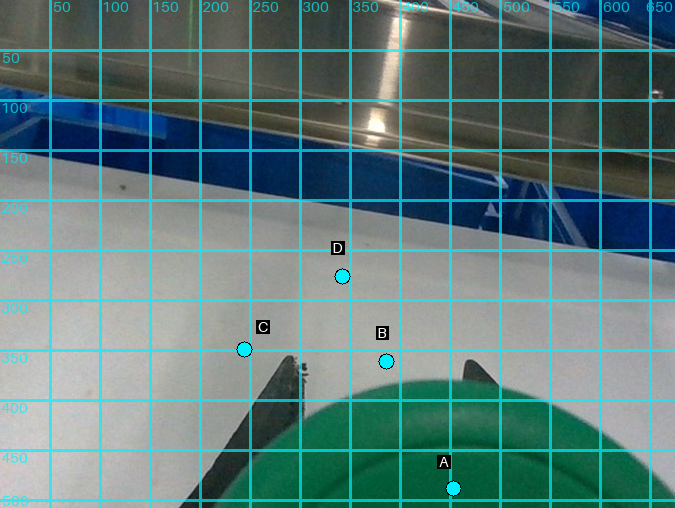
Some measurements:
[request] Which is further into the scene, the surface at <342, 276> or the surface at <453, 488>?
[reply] surface at <342, 276>
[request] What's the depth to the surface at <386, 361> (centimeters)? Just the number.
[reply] 34.9
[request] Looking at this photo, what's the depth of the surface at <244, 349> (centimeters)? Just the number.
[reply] 33.8
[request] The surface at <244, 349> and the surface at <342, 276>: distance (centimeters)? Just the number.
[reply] 9.9
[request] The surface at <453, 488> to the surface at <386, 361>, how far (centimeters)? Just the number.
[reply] 28.8
